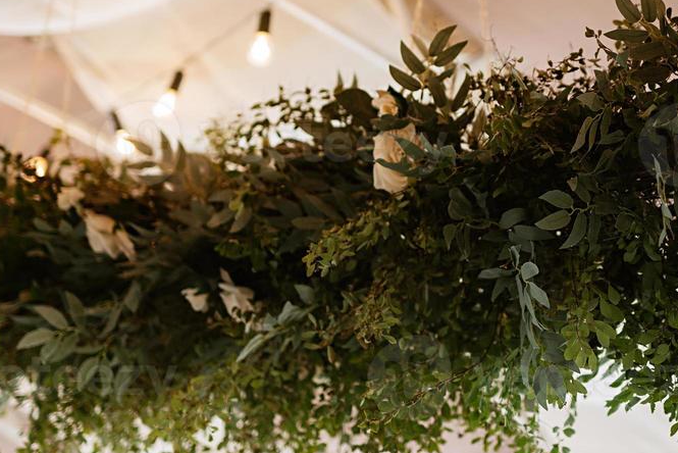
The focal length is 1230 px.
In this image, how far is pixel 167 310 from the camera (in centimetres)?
307

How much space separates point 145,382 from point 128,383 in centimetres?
6

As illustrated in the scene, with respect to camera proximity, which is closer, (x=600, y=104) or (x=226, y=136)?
(x=600, y=104)

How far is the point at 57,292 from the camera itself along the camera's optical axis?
3349mm

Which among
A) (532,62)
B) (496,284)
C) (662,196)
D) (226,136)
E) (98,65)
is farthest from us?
(98,65)

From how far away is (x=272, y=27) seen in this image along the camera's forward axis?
23.5 feet

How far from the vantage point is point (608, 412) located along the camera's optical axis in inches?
83.1

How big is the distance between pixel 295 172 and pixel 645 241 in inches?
39.5

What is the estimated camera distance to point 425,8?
651 cm

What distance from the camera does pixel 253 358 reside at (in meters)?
2.84

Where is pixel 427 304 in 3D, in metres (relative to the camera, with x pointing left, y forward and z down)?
(-0.17, 2.40, 0.15)

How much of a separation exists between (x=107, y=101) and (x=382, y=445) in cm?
544

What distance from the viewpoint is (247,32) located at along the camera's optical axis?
7.26m

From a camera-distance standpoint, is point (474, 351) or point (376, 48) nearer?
point (474, 351)

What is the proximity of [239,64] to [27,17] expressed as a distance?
1.23 m

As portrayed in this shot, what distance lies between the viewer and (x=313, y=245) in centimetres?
245

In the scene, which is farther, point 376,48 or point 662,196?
point 376,48

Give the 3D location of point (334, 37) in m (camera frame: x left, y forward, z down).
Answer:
(0.02, 6.69, -1.03)

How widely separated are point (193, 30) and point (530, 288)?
5546mm

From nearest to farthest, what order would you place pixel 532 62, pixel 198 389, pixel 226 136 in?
1. pixel 198 389
2. pixel 226 136
3. pixel 532 62

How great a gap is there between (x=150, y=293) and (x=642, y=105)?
149 cm

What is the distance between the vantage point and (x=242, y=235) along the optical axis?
2.86 meters

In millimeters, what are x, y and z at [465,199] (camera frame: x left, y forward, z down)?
(-234, 2263, -50)
